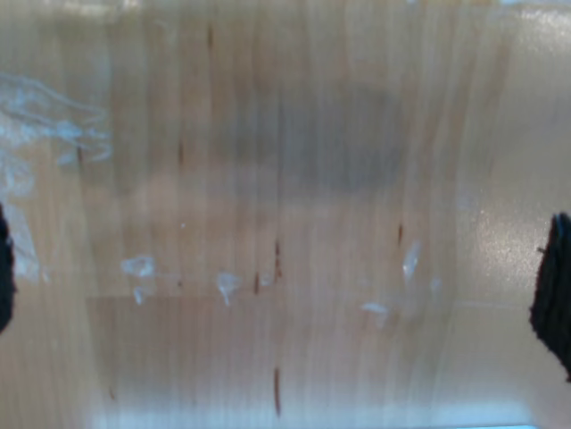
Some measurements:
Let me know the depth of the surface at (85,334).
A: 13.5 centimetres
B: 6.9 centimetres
A
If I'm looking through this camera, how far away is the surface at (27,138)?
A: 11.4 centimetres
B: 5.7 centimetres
A
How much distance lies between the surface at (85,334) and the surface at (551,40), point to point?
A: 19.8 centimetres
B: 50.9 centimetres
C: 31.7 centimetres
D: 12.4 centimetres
D
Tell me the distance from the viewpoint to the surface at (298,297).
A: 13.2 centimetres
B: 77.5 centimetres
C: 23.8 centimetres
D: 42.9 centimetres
A
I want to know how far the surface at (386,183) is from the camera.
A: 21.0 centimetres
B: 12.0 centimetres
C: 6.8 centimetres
B
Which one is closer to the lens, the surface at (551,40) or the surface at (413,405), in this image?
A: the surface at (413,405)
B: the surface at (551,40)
B
